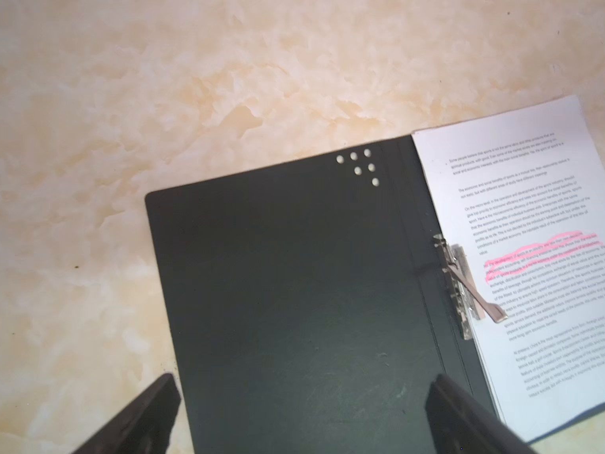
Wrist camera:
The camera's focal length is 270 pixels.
**Question:** If the gripper and the clip at (x=458, y=278) were listed in the camera's left-to-right order, would the clip at (x=458, y=278) come last?
**Answer:** Yes.

**Question:** Does a push to the left in the image carry the clip at (x=458, y=278) away from or toward the pink highlight at (x=561, y=240)?
**Answer:** Away from.

**Question:** To push the pink highlight at (x=561, y=240) toward the gripper, which side of it should your hand go on, left or right, as seen from the camera?
**Answer:** Right.

